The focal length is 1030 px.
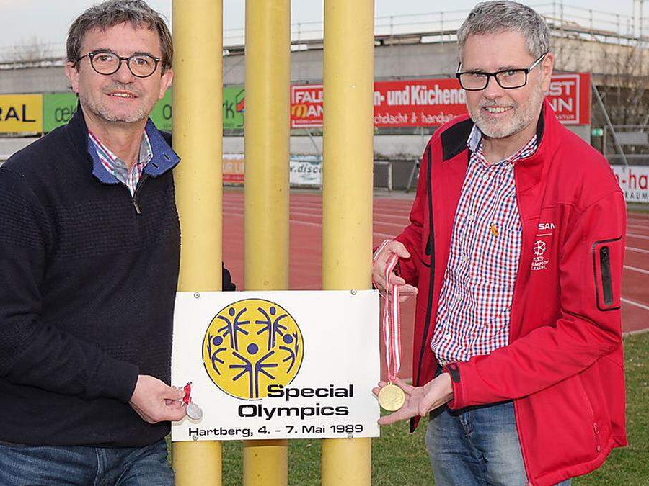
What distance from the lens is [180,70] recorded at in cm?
266

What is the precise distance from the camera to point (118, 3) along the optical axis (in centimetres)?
256

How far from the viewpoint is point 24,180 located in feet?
8.08

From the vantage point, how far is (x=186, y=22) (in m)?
2.65

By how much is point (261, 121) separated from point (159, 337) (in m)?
0.66

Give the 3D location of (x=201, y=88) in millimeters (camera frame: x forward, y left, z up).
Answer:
(2657, 317, 399)

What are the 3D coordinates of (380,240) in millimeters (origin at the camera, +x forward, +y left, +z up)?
(20029, -1086, 56)

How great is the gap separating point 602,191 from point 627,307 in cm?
1011

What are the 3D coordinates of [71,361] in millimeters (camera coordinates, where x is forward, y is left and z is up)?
(2447, 601, -282)

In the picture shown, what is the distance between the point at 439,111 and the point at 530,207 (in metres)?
29.1

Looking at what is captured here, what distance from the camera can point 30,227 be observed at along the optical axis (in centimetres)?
242

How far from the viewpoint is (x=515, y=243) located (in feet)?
8.75

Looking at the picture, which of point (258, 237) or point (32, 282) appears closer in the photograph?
point (32, 282)

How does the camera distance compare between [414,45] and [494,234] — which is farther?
[414,45]

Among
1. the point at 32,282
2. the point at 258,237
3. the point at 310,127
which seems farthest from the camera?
the point at 310,127

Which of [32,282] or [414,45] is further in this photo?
[414,45]

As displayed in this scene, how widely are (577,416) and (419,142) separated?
117 feet

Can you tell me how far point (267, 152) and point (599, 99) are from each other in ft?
97.2

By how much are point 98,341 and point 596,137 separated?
105 feet

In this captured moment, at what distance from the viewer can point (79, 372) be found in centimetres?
246

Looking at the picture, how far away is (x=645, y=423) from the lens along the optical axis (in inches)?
270

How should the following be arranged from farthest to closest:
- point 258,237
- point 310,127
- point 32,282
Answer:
point 310,127, point 258,237, point 32,282

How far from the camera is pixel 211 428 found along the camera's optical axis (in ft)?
8.80
